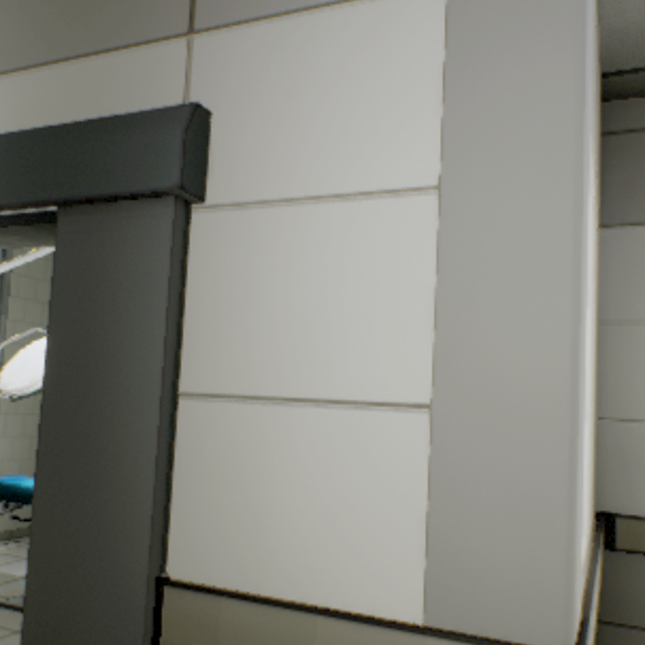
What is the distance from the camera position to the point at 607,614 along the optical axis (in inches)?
132

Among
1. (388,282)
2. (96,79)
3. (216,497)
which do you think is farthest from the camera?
(96,79)

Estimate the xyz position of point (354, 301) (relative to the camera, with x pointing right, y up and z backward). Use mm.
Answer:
(73, 47, -1621)

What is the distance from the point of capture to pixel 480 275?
1.49 m

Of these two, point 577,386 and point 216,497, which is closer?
point 577,386

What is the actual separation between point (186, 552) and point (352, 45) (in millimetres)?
1338

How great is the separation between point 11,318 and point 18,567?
262cm

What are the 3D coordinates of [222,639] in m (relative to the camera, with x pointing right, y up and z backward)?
(-0.24, -0.76, -1.58)

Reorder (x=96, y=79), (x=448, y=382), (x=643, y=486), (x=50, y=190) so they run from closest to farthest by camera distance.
(x=448, y=382) → (x=50, y=190) → (x=96, y=79) → (x=643, y=486)

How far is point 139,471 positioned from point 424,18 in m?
1.31

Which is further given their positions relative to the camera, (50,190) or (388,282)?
(50,190)

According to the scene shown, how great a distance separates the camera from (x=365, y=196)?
1646mm

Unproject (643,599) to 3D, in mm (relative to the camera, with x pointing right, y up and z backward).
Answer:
(1560, -1354, -3307)

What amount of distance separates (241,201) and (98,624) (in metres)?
1.14

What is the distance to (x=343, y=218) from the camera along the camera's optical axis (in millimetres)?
1661

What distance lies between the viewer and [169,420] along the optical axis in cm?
174

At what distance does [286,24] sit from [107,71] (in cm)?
59

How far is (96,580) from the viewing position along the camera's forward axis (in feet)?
5.61

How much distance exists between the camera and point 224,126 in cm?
183

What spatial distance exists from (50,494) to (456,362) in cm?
114

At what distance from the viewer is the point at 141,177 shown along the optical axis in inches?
69.4

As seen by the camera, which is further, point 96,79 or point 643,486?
point 643,486

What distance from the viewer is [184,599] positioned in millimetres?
1639
